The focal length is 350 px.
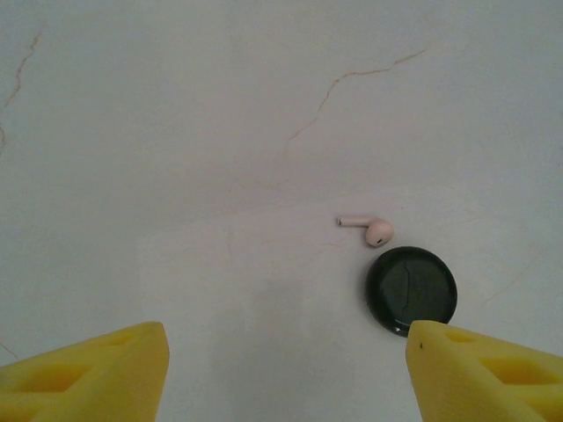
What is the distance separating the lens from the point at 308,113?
0.227m

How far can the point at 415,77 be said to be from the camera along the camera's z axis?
0.235m

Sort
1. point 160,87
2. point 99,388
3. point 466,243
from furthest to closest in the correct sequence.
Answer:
point 160,87 → point 466,243 → point 99,388

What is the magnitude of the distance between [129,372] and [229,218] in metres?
0.137

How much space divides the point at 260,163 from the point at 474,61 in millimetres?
167

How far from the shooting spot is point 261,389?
187mm

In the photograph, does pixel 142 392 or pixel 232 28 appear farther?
pixel 232 28

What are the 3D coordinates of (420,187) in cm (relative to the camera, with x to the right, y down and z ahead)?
(8.6, -1.4, 21.6)

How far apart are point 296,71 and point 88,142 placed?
14.4 centimetres

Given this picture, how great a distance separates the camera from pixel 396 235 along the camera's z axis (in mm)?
209

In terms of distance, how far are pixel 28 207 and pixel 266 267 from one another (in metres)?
0.150

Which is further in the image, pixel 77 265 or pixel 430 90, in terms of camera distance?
pixel 430 90

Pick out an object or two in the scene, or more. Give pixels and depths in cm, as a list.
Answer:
- pale pink earbud (370, 230): 20.1 cm
- round black disc (412, 290): 18.2 cm

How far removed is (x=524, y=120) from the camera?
22.9cm

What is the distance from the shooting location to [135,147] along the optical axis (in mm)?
219

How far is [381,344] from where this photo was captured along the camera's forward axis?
193 mm

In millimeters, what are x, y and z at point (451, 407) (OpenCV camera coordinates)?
(35, 41, 71)

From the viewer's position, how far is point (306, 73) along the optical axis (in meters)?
0.234
